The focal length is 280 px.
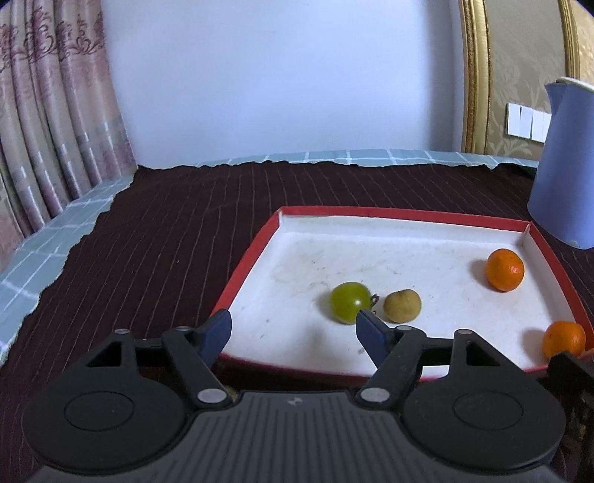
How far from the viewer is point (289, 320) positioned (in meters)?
0.228

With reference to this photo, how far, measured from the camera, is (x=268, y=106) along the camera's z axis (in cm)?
77.6

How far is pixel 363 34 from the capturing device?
0.579 metres

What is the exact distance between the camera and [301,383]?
0.174 metres

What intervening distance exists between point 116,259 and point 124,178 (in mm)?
462

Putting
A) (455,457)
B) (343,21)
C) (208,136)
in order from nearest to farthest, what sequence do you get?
(455,457) < (343,21) < (208,136)

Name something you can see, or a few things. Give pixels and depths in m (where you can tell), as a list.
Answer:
- small tan fruit [402, 305]: 0.200 m
- green tomato [349, 302]: 0.201 m
- blue electric kettle [564, 167]

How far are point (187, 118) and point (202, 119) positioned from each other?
0.063 metres

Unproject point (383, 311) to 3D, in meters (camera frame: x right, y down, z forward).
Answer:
(0.074, 0.054, 0.221)

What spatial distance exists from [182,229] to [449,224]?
0.342 m

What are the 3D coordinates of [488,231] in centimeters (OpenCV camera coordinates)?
(22.1, -1.8, 26.2)

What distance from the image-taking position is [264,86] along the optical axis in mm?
740

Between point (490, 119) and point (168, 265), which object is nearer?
point (168, 265)

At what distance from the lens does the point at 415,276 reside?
24.8cm

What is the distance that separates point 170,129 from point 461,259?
996mm

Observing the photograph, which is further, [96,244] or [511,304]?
[96,244]

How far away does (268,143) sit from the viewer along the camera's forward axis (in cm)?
85.4

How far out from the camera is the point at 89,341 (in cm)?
21.5
